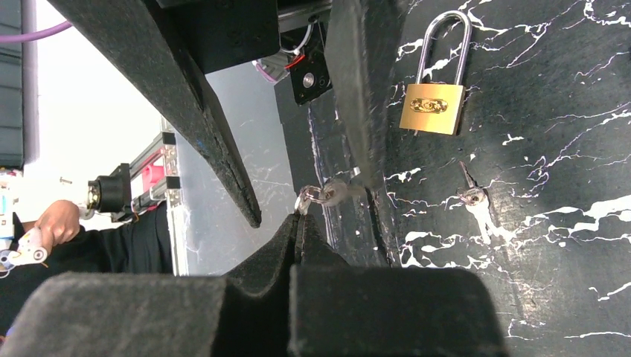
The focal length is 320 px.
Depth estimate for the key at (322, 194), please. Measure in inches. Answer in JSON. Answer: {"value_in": 6}
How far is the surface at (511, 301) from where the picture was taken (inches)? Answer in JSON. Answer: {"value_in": 11}
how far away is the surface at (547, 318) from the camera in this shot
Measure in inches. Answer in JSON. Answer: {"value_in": 10}
